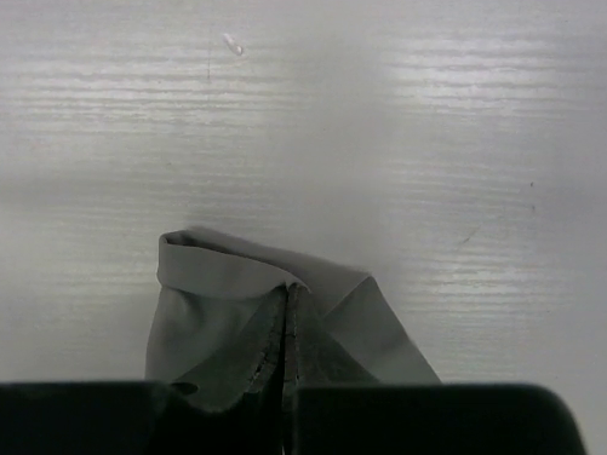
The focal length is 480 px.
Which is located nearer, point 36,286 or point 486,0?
point 486,0

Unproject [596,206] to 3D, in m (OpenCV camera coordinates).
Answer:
(0.094, -0.007, 0.152)

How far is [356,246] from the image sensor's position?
0.161 m

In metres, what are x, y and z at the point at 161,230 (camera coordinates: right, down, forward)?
(-0.048, 0.001, 0.164)

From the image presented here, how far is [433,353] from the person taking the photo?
16.8 cm

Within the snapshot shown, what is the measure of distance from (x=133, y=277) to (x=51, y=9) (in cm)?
9.0

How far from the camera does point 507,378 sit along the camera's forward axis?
16.9 cm

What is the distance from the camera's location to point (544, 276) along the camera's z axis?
0.521ft

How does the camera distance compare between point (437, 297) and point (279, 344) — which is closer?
point (279, 344)

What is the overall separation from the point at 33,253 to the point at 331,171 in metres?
0.109

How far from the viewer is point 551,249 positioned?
0.157 meters

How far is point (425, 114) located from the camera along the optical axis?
0.149m

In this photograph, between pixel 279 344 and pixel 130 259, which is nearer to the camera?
pixel 279 344

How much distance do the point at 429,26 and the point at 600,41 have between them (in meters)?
0.050

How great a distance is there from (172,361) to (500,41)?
0.152 m

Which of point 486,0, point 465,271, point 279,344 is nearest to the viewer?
point 279,344

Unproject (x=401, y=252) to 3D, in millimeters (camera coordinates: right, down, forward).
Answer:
(33, 8, 160)

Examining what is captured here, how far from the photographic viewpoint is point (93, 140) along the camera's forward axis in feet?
0.518

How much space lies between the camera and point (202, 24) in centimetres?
14.7

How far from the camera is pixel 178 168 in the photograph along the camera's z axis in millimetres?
158

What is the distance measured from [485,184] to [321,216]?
0.053 metres

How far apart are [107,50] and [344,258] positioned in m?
0.101

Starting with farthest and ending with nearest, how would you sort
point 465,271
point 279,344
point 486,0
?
point 465,271 > point 486,0 > point 279,344
